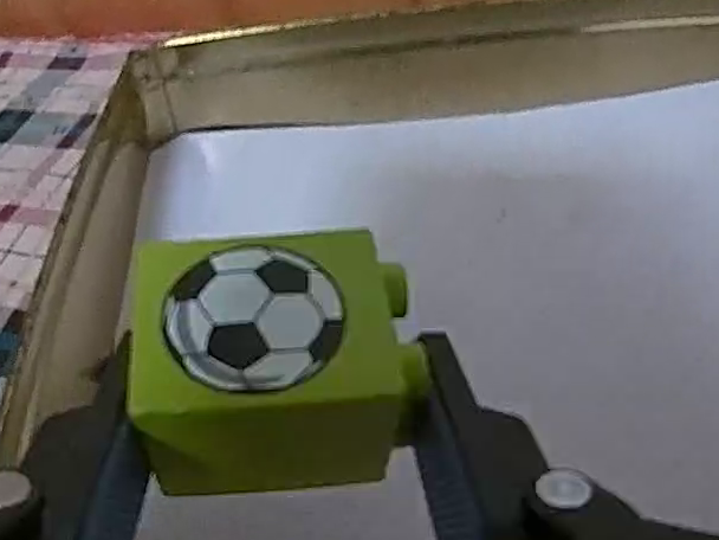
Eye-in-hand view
### Depth to the green football block located at 267,373, please. Use a full sentence.
Relative to the camera, the green football block located at 267,373 sits at a depth of 0.097 m.

### Width of the green football block located at 267,373 please. Use a full sentence.
Width-wise, the green football block located at 267,373 comes in at 0.043 m.

